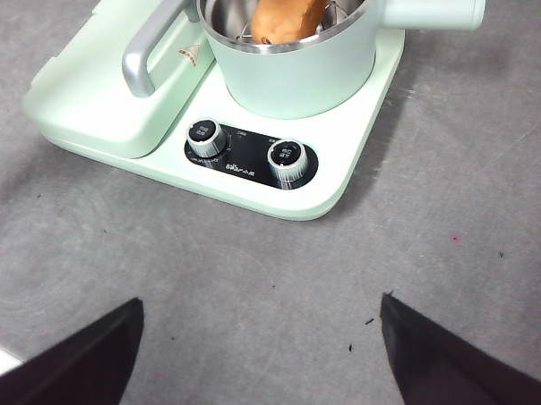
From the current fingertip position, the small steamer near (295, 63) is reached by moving 26 millimeters to the right, 67 millimeters up and 242 millimeters forward.
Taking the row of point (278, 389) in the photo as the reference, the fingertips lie above it.
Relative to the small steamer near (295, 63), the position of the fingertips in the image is lower.
